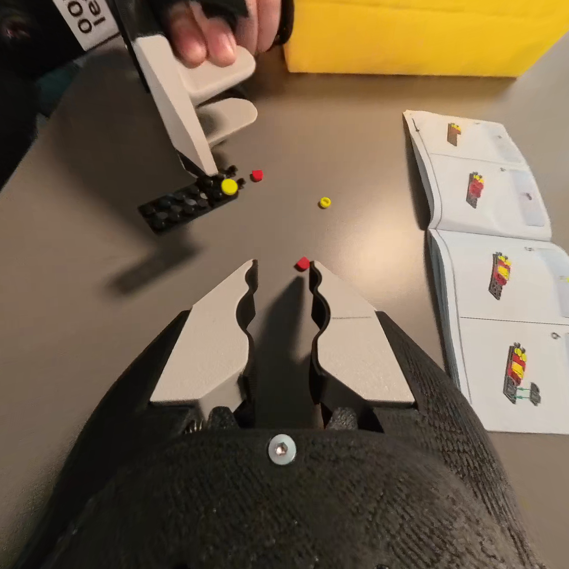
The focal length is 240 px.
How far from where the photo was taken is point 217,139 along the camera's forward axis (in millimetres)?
152

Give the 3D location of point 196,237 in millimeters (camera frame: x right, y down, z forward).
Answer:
(-60, -32, 163)

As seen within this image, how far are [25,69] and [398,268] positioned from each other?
28.2 centimetres

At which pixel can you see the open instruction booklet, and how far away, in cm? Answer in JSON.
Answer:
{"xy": [492, 277], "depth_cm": 16.6}

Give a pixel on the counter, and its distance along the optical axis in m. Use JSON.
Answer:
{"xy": [308, 123], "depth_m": 0.210}

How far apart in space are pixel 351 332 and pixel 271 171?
0.498 ft

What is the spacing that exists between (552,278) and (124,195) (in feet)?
1.01

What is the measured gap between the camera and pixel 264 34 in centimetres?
15.7

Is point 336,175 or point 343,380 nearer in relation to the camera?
point 343,380

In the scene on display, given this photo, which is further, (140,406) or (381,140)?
(381,140)

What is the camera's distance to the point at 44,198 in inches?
6.31

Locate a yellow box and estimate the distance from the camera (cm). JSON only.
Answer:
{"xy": [431, 37], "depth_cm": 21.1}

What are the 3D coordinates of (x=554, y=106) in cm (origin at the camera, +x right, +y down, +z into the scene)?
(29.2, -19.2, 25.8)

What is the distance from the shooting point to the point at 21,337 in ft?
0.43

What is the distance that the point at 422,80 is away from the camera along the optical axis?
0.812 ft

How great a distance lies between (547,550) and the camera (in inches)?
4.88

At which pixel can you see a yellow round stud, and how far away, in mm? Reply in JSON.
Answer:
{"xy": [229, 186], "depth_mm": 125}

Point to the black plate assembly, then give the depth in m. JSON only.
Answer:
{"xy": [187, 201], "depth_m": 0.123}

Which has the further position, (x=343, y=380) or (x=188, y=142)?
(x=188, y=142)

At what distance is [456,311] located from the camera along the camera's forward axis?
157 millimetres

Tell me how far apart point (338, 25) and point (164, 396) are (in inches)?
11.11

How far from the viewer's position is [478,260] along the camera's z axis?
16.9cm
